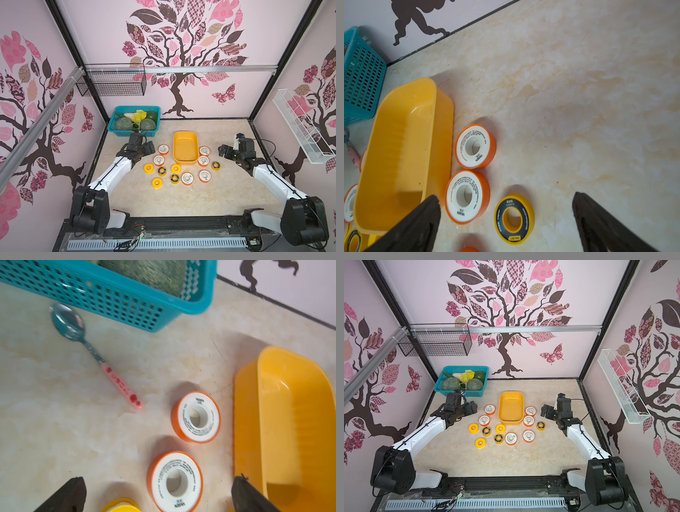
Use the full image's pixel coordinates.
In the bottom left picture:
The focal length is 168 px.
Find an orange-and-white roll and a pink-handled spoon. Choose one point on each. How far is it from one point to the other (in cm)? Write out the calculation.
Orange-and-white roll: pixel (175, 483), depth: about 22.8 cm
Pink-handled spoon: pixel (95, 353), depth: about 23.4 cm
Difference across the image: about 20.2 cm
Depth difference = 23.4 - 22.8 = 0.6 cm
Total distance = sqrt(difference across the image^2 + depth difference^2) = sqrt(20.2^2 + 0.6^2) = 20.2 cm
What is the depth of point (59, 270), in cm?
17.9
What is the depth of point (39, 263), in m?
0.17
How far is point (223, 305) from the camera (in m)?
0.34
